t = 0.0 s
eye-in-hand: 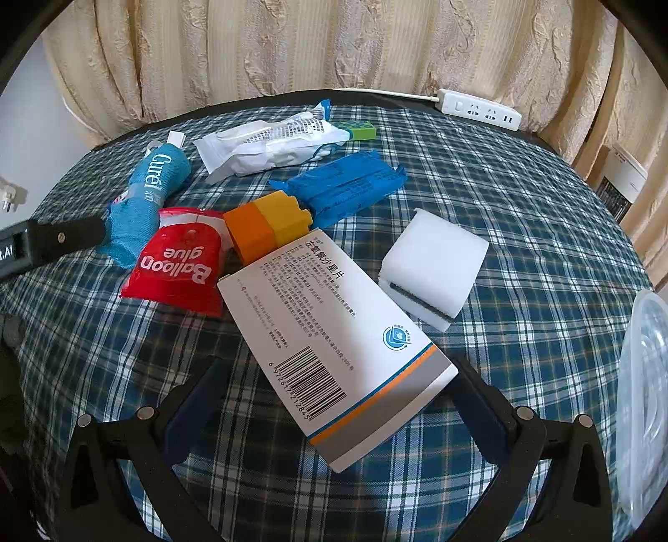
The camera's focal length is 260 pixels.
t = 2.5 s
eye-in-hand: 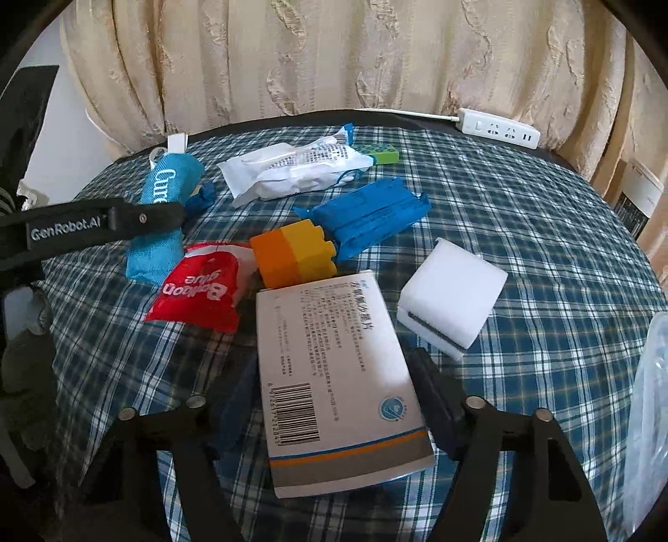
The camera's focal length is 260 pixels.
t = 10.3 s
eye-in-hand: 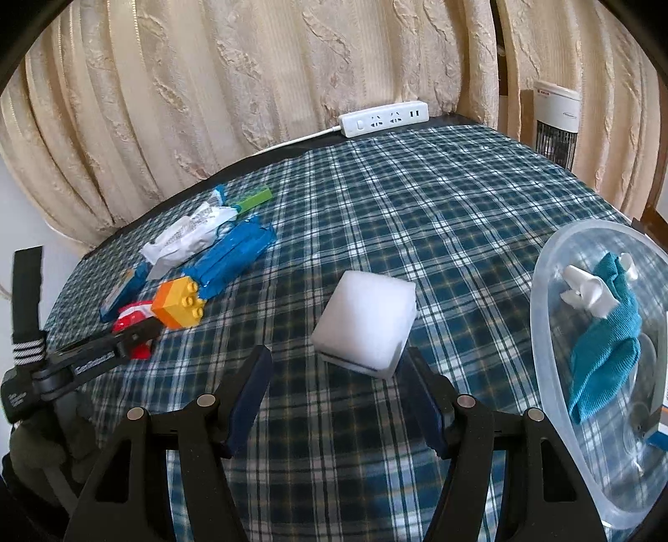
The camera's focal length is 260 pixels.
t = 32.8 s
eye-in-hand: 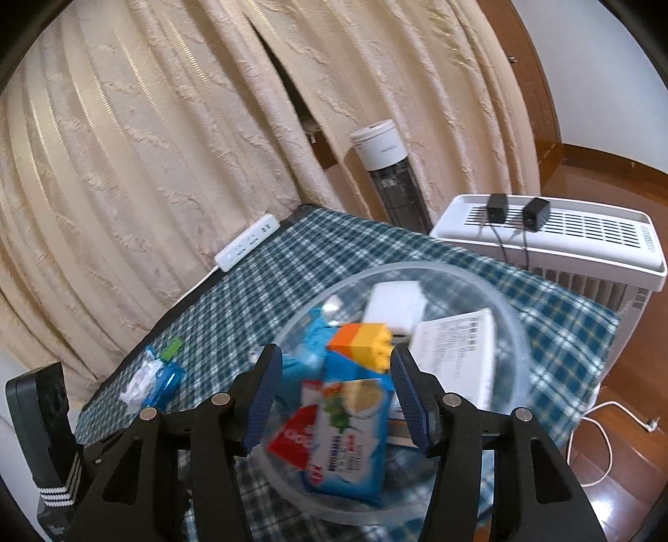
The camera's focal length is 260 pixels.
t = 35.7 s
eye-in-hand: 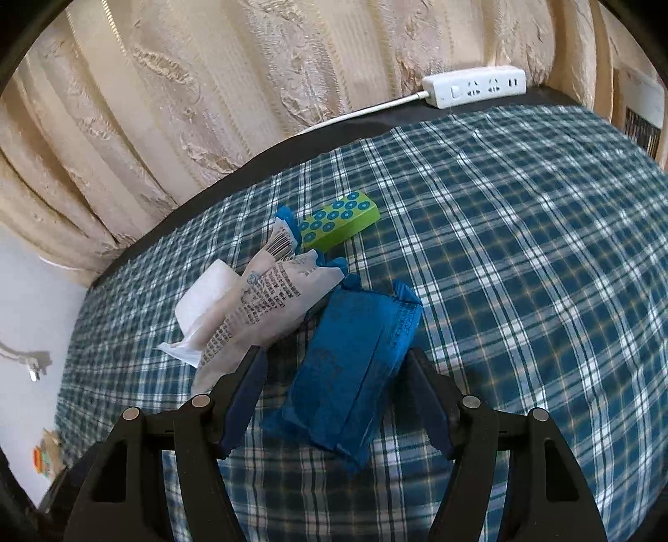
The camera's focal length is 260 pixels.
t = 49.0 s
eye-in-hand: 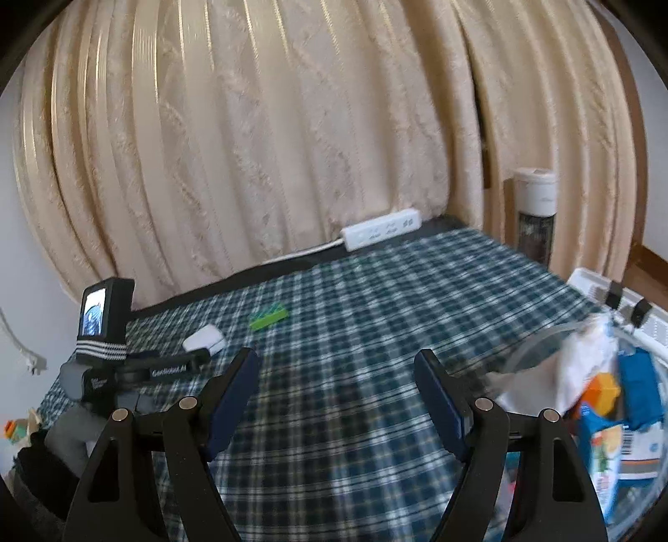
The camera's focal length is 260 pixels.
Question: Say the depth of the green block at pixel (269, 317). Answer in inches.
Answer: 15.1 inches.

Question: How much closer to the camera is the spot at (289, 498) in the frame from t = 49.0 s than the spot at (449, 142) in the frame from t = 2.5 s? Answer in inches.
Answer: 6.4 inches.

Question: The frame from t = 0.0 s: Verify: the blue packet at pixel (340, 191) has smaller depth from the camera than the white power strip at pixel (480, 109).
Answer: Yes.

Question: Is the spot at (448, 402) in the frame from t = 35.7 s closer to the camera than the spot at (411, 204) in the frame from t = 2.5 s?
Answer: Yes.

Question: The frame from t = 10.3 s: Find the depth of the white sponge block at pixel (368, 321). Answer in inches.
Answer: 5.1 inches.

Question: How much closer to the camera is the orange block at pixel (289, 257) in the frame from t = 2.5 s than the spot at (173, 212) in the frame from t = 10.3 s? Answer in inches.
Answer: 11.7 inches.

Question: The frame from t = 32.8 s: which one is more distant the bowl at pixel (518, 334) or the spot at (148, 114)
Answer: The spot at (148, 114).

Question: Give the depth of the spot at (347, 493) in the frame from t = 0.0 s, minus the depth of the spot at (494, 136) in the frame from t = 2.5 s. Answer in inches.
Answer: -10.6 inches.

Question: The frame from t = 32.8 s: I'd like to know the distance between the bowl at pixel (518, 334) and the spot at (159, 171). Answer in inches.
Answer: 27.3 inches.

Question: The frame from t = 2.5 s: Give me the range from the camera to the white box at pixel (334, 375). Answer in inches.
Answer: 3.9 inches.

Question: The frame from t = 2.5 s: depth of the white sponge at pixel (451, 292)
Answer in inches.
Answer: 4.6 inches.

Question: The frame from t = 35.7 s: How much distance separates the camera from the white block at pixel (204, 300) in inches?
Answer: 6.6 inches.

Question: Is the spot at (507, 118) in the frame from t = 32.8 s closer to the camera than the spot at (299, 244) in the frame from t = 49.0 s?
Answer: No.

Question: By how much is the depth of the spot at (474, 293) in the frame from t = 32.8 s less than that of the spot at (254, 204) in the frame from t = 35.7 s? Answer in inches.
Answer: 3.5 inches.

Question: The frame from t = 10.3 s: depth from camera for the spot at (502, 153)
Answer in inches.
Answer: 10.9 inches.

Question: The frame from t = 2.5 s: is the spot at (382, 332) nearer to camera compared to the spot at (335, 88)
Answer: Yes.

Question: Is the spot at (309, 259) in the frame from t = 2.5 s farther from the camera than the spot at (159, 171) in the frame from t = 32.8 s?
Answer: No.

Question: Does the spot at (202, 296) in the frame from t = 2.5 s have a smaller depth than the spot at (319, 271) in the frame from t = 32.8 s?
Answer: Yes.

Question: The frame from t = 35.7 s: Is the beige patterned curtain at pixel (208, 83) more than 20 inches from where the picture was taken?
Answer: No.

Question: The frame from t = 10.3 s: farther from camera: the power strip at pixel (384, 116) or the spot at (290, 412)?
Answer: The power strip at pixel (384, 116).

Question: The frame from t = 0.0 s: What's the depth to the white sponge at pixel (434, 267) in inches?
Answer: 4.5 inches.

